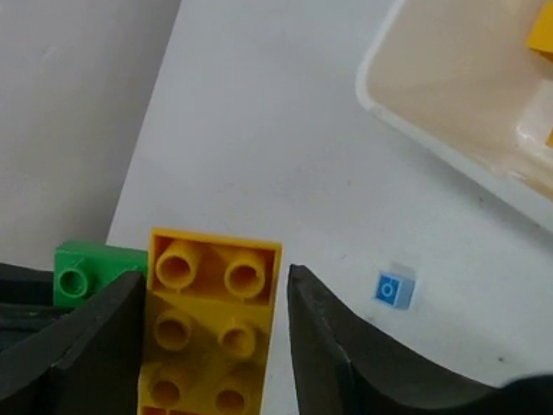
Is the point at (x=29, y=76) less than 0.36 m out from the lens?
No.
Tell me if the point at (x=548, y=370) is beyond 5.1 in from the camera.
Yes.
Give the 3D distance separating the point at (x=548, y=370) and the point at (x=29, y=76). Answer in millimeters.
Approx. 573 mm.
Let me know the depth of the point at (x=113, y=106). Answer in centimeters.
Approx. 67.0 cm.
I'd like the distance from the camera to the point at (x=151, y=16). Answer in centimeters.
Approx. 65.6 cm.
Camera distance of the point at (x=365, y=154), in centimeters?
Approx. 34.3 cm.
